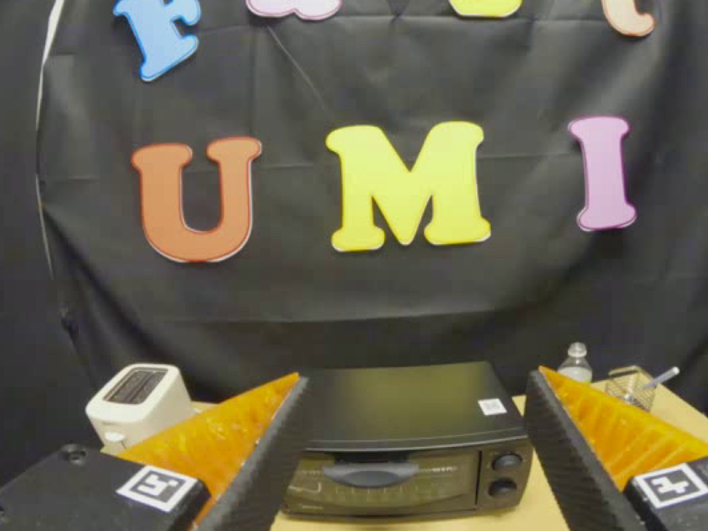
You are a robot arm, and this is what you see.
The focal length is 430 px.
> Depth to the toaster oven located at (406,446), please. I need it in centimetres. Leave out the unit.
47.4
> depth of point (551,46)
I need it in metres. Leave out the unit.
0.861
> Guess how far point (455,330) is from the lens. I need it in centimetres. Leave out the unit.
97.1
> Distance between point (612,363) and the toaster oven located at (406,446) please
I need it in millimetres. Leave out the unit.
769
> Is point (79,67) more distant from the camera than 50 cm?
yes
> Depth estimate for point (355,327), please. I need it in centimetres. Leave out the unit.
98.1
